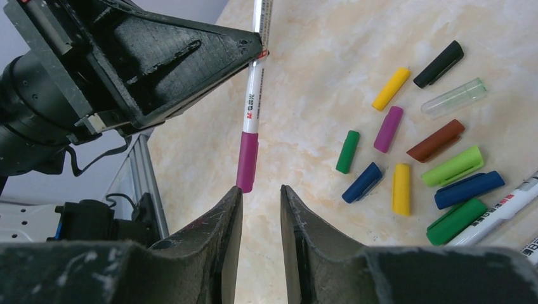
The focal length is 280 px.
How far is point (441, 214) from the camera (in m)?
0.199
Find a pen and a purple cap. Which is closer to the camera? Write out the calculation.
Pen: pixel (503, 211), depth: about 16.8 cm
Purple cap: pixel (391, 123), depth: about 23.6 cm
Depths: 16.8 < 23.6
Closer to the camera: pen
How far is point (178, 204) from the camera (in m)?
0.472
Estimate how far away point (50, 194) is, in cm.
68.6
